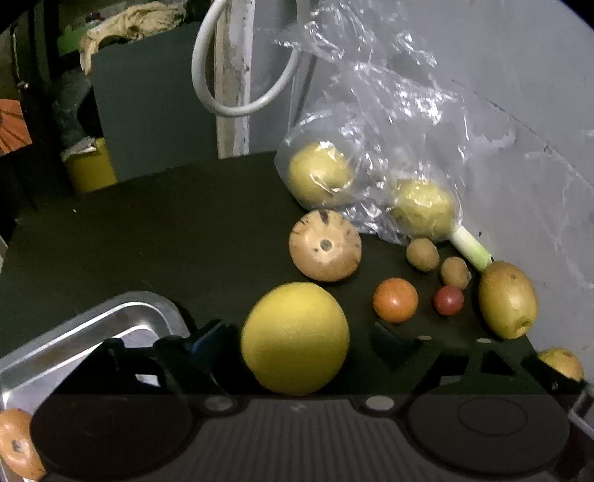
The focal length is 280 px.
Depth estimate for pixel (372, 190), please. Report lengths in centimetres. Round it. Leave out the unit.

22

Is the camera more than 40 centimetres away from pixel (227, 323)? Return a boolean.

false

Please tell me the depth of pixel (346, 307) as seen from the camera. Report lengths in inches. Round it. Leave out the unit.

8

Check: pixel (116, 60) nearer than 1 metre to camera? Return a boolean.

true

